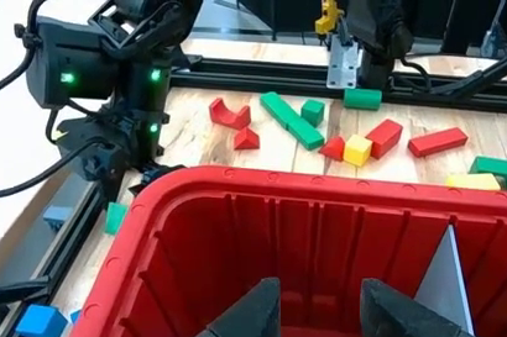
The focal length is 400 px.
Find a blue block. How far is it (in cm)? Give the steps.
Location: (42, 321)
Edges: (24, 315), (60, 333)
Span in the image = √((60 - 24)² + (333 - 315)²) = 40 px
True span ≈ 3.9 cm
Depth = focal length · true span / span in the image = 400 · 3.9 / 40 = 39.0 cm
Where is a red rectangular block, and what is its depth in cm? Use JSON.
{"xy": [442, 141], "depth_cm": 60.6}
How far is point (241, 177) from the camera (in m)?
0.293
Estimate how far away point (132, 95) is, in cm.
41.5
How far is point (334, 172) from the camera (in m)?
0.586
